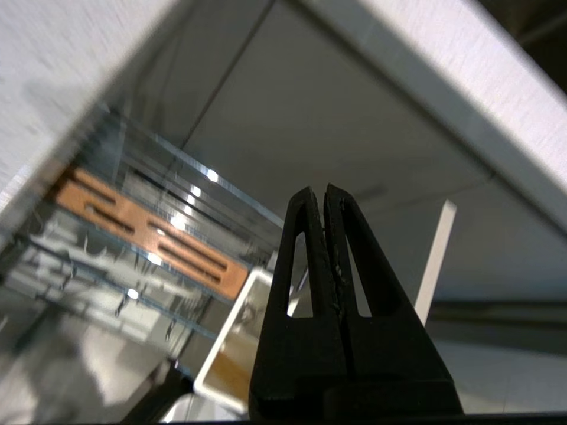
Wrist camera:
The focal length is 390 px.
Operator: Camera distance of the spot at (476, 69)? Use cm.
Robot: about 35.9 cm
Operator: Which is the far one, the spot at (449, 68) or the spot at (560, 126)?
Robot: the spot at (560, 126)
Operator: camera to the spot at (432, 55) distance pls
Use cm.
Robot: about 33.8 cm
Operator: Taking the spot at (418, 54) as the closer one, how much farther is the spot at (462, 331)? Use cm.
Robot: about 53.3 cm
